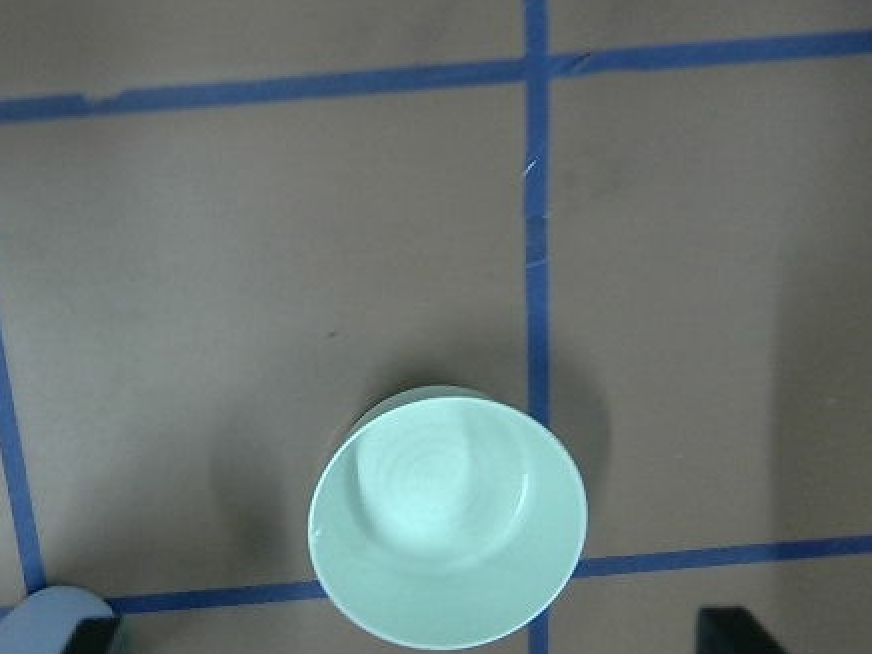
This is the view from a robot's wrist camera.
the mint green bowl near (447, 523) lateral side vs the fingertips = right
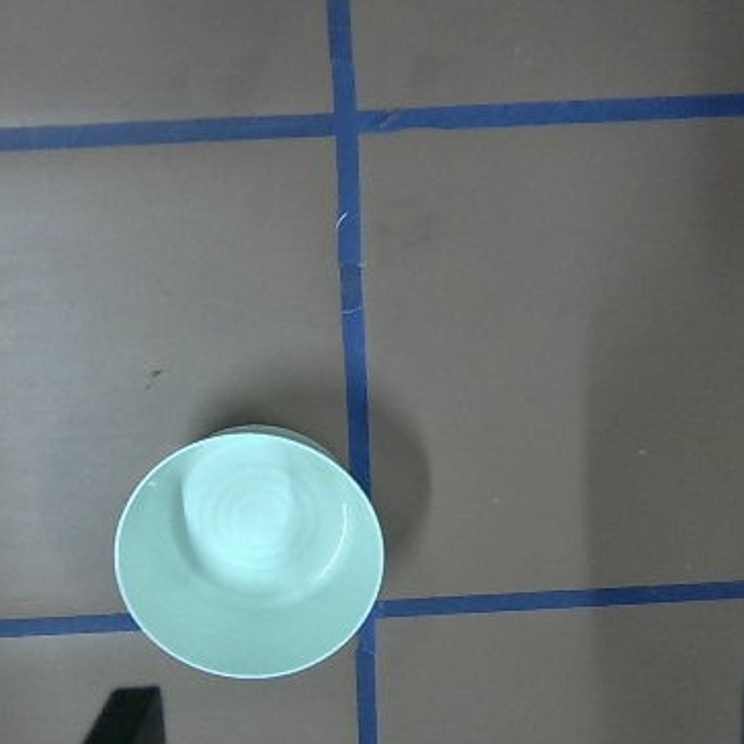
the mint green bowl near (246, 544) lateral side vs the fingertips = left
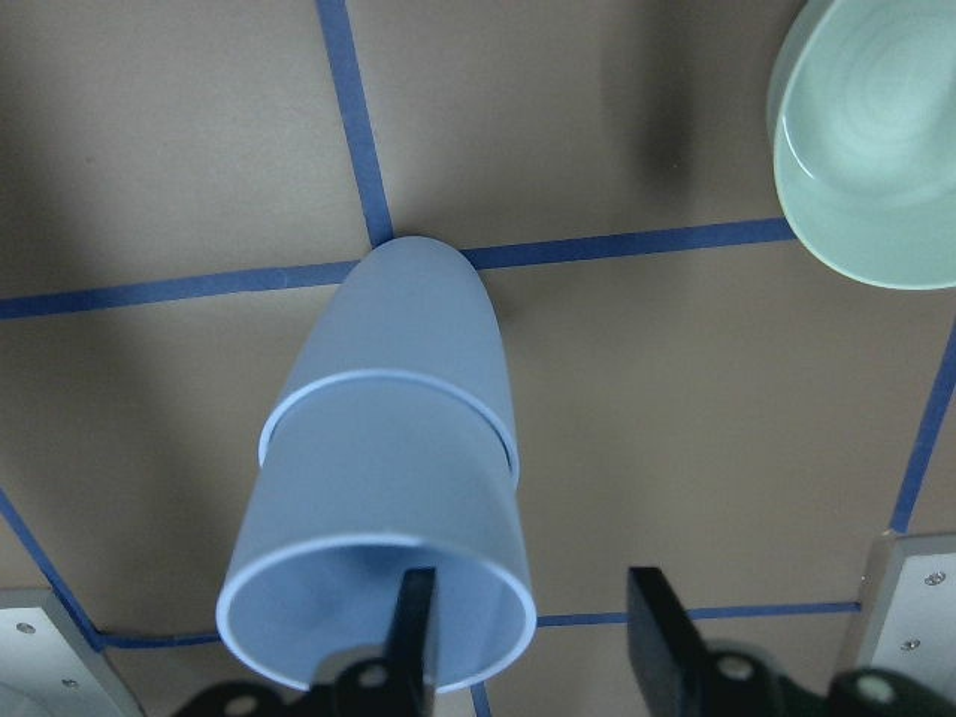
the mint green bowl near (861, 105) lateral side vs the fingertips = right
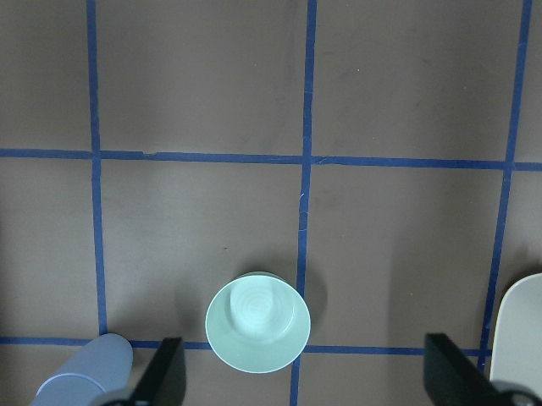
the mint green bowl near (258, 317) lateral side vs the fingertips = left
